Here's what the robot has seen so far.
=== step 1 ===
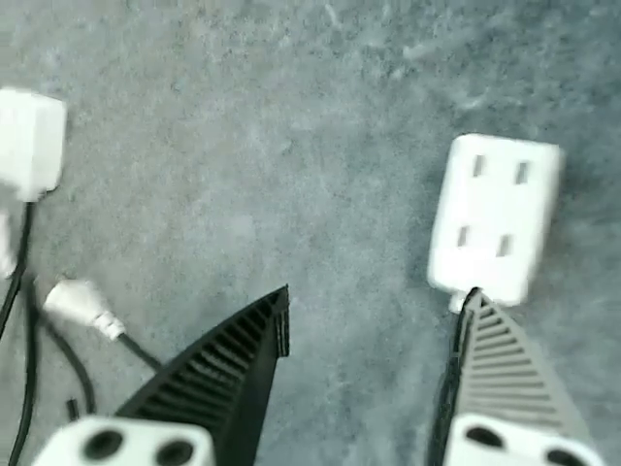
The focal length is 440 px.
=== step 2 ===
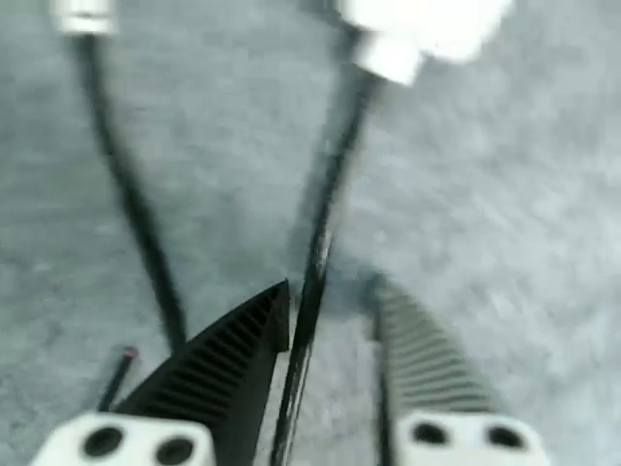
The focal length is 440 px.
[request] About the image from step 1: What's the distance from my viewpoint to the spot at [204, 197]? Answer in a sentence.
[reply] The photo places the spot at [204, 197] at a depth of 198 millimeters.
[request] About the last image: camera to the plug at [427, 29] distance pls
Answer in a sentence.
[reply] Looking through the camera, the plug at [427, 29] is about 74 millimeters away.
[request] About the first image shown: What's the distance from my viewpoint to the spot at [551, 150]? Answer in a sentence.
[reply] The spot at [551, 150] has a depth from the camera of 127 millimeters.
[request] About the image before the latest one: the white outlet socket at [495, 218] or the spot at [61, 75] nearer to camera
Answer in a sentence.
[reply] Of the spot at [61, 75] and the white outlet socket at [495, 218], the one nearer the lens is the white outlet socket at [495, 218].
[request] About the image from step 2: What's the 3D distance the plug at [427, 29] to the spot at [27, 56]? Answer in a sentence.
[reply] distance from the plug at [427, 29] to the spot at [27, 56] is roughly 70 millimeters
